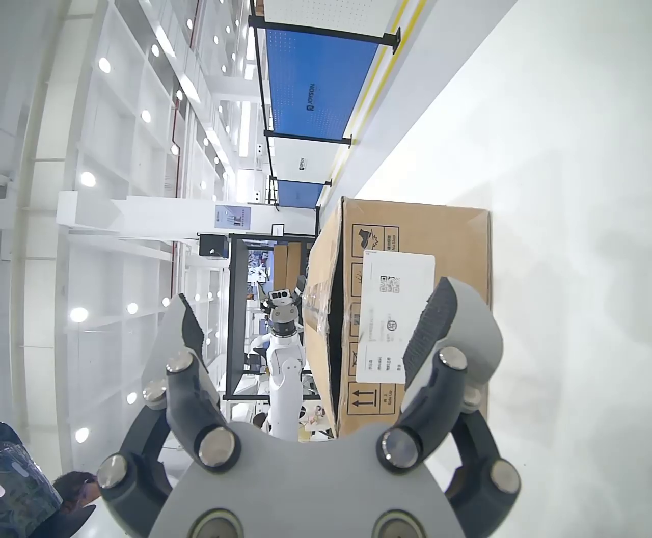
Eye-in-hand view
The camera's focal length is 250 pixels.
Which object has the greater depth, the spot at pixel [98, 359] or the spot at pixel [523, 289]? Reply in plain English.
My answer is the spot at pixel [98, 359].

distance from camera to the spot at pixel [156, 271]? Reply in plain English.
About 16.3 feet.

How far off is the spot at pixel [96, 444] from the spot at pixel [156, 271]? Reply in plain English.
About 9.7 feet, straight-line.

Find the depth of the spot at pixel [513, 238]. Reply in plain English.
I'd say 0.8 feet.

